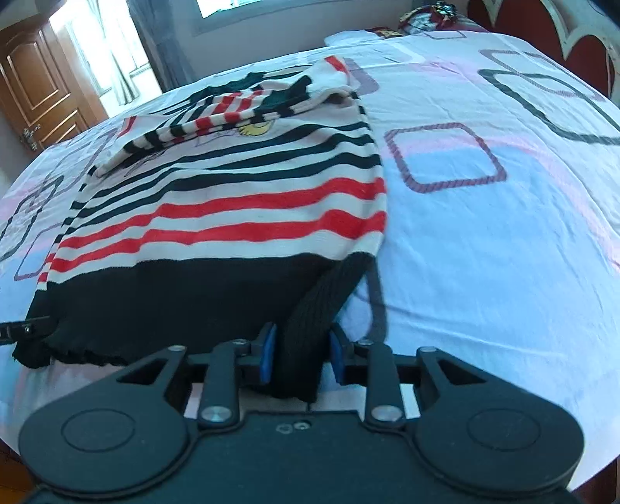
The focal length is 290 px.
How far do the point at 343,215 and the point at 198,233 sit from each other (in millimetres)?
119

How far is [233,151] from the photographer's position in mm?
310

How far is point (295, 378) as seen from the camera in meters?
0.122

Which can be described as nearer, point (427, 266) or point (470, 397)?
point (470, 397)

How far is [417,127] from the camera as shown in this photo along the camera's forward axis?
0.266 metres

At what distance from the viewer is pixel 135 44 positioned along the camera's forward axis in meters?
2.348

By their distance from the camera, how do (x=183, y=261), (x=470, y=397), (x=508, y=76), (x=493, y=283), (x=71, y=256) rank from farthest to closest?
(x=508, y=76) > (x=71, y=256) > (x=183, y=261) > (x=493, y=283) > (x=470, y=397)

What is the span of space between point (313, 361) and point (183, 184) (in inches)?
9.08

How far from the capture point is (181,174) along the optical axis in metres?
0.277

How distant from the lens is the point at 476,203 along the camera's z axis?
19.1cm

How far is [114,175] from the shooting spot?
0.357 meters

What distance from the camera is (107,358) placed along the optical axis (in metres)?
0.163

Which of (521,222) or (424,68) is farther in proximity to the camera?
(424,68)

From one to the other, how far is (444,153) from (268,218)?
173 mm

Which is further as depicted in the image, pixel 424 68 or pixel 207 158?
pixel 424 68

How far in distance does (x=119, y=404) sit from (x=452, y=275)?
177 mm

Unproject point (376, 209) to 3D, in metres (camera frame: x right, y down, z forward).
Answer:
(0.051, -0.038, 0.198)

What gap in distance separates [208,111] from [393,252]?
35.6 cm

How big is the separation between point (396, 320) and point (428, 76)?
429mm

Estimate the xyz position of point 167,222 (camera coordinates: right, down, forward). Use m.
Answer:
(-0.127, -0.038, 0.243)

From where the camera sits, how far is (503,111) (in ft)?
0.901

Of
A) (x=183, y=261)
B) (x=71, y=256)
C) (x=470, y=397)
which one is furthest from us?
(x=71, y=256)

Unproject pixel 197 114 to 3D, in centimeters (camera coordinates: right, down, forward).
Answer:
(-16.3, -22.4, 37.2)
